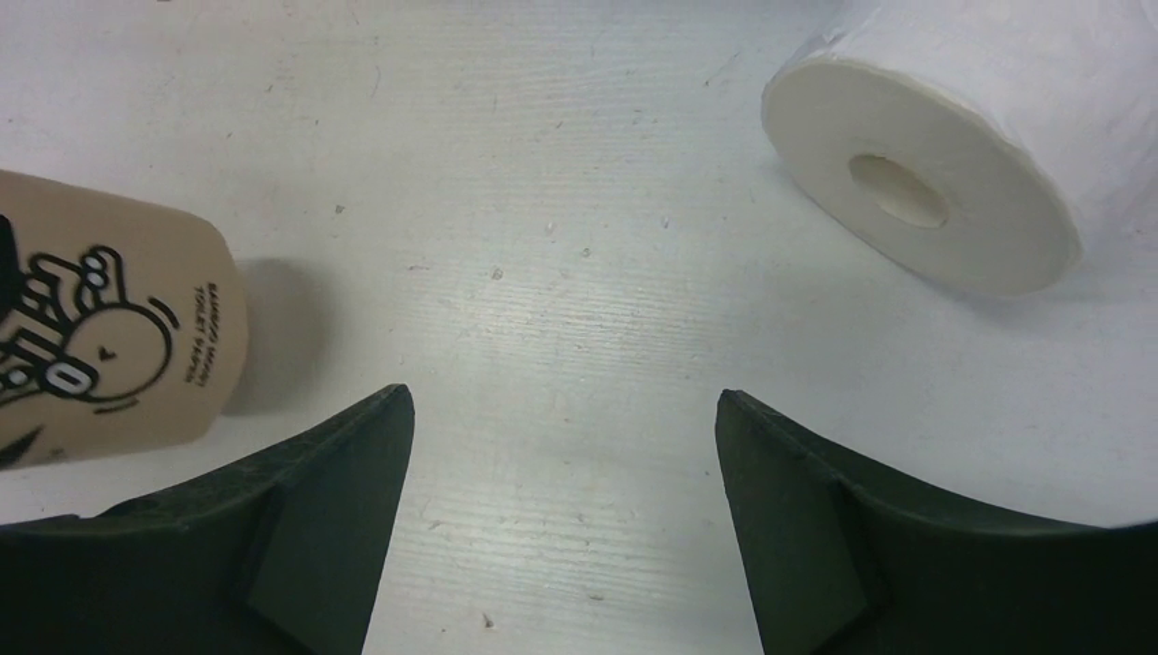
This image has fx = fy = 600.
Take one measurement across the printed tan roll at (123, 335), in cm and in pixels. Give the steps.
Physical span ≈ 8.9 cm
Opposite edges: (123, 198), (123, 450)
Apparent span = 450 − 198 = 252 px
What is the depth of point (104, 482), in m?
0.311
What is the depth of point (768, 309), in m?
0.252
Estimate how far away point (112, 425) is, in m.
0.193
